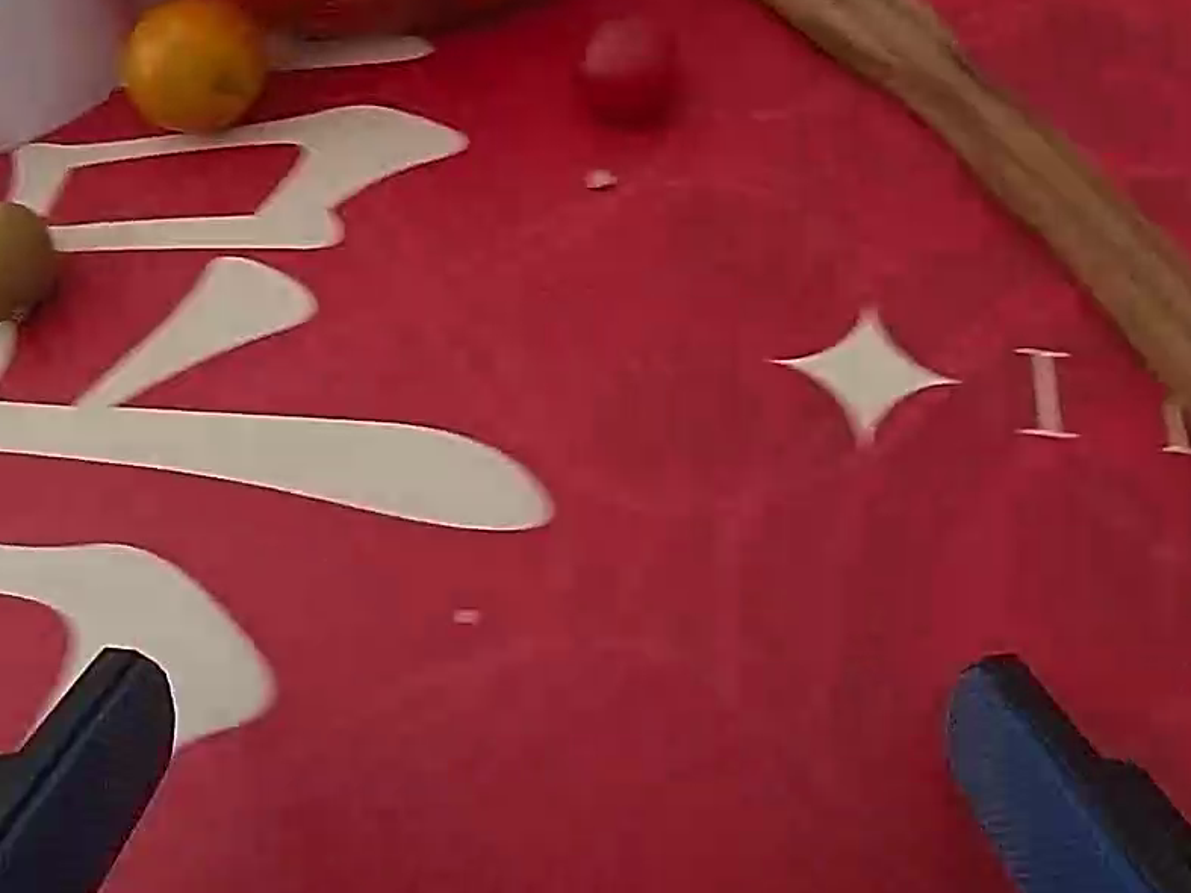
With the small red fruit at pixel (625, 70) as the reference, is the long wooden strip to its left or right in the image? right
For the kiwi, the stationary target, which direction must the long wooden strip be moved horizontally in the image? left
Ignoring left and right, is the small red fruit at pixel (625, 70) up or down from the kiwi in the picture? up
